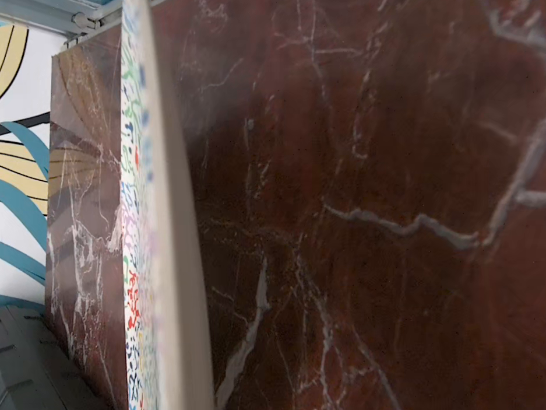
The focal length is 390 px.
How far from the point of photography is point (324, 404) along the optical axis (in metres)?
0.153

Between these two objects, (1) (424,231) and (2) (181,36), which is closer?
(1) (424,231)

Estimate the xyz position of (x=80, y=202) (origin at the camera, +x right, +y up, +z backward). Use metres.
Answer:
(-0.179, 0.003, -0.340)

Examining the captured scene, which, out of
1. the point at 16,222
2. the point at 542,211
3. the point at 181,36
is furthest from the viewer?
the point at 16,222

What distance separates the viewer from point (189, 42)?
0.226 meters

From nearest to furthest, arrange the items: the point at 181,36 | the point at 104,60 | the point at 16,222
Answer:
the point at 181,36, the point at 104,60, the point at 16,222

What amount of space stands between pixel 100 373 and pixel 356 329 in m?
0.251

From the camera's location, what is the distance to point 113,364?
0.282m

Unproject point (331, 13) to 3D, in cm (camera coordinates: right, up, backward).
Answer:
(1.9, 6.5, -16.2)

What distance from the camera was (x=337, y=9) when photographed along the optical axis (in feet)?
0.527

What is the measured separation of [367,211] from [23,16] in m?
0.420

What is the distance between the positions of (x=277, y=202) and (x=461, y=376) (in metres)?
0.089

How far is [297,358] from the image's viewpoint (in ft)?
0.534

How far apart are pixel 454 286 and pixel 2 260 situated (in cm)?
47.1

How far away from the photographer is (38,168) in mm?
432

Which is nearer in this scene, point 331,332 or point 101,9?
point 331,332

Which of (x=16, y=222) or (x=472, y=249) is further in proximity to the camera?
(x=16, y=222)

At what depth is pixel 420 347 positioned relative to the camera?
0.429 feet

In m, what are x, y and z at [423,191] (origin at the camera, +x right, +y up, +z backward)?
(0.045, 0.003, -0.134)

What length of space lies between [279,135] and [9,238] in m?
0.399

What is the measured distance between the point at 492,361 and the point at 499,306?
1.4 cm

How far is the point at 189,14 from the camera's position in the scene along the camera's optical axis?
226 millimetres

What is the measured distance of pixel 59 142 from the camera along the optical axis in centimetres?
38.1
